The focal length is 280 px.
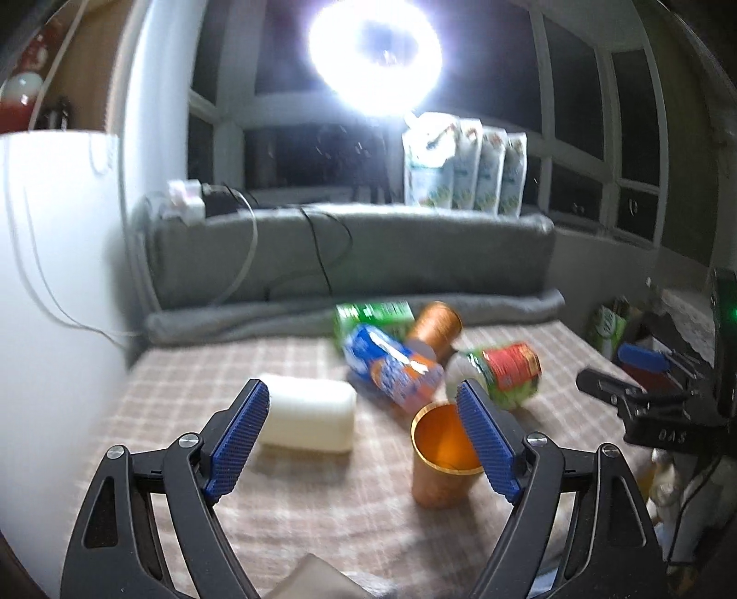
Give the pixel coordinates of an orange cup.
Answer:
(440, 461)

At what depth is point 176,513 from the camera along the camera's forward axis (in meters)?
0.042

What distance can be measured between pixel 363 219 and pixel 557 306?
17.58 inches

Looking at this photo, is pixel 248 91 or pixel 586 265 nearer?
pixel 586 265

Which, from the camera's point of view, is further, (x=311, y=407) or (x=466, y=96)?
(x=466, y=96)

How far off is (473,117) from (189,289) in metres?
1.394

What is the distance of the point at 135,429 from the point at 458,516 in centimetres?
37.8

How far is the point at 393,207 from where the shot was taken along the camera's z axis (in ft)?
1.622

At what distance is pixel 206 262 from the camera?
1.436ft

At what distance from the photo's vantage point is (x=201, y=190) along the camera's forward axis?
426 millimetres

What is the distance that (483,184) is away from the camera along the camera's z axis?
58.7 cm

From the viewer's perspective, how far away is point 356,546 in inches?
6.72

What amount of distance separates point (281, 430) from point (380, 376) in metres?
0.135

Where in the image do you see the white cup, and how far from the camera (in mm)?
(309,417), 241 mm

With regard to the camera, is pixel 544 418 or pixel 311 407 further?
pixel 544 418

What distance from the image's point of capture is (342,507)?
0.207m

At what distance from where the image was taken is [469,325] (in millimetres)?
512

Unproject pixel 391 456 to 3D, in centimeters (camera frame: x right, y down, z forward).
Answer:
(2.9, 15.5, 26.4)

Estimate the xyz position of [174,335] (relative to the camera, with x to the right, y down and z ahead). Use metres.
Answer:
(-0.323, 0.049, 0.408)
